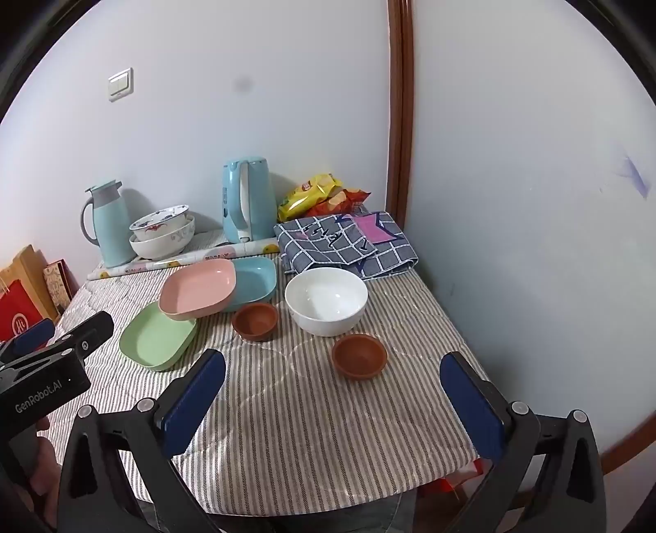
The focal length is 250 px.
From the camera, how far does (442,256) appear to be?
1.975 feet

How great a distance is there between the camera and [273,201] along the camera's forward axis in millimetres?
593

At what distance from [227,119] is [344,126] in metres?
0.329

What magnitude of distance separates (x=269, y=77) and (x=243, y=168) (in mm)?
295

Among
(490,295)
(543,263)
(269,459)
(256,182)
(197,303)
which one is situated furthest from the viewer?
(256,182)

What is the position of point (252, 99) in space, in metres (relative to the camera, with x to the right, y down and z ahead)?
(-0.214, -0.477, 0.527)

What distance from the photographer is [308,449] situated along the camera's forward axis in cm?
23.8

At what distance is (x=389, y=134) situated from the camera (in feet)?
2.161

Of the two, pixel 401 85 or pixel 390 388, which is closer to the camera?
pixel 390 388

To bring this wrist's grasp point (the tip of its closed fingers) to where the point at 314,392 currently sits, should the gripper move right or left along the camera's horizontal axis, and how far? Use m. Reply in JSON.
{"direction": "left", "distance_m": 0.024}

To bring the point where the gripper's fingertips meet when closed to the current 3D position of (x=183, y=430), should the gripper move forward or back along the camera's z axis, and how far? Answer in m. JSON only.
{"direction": "back", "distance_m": 0.066}

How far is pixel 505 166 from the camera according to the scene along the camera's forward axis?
1.086ft

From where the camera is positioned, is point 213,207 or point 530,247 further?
point 213,207

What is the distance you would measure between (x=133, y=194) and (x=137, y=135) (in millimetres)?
186

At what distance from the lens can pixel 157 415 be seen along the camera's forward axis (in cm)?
5.7

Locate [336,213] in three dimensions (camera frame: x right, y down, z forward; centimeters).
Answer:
(0.9, -14.7, 56.2)

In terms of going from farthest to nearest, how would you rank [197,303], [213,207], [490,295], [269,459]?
1. [213,207]
2. [490,295]
3. [197,303]
4. [269,459]

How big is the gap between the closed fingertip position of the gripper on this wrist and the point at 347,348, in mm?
211

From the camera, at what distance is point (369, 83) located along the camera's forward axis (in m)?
0.556

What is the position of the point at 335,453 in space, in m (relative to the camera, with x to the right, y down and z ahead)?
(0.003, 0.197, 0.234)

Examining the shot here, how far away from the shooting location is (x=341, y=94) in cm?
56.6

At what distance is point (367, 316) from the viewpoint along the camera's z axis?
411 millimetres

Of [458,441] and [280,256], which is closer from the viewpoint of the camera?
[458,441]

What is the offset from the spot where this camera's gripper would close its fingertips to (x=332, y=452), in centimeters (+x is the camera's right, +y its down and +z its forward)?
(-0.1, 15.9, 10.6)

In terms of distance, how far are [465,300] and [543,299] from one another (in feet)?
0.757

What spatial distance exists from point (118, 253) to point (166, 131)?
1.210 feet

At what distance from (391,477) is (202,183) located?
30.57 inches
